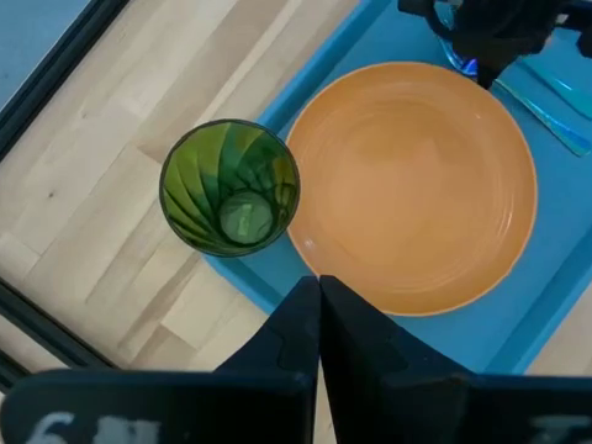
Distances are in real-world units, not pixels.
> What's the distance between the point at <175, 336> and the point at <542, 127>?
44.2 cm
> How far away does the point at <542, 127> sit from the point where this was shot?
43.5 cm
> Determine whether the point at <176, 90> is positioned at a distance of less than 30 cm from the camera.
no
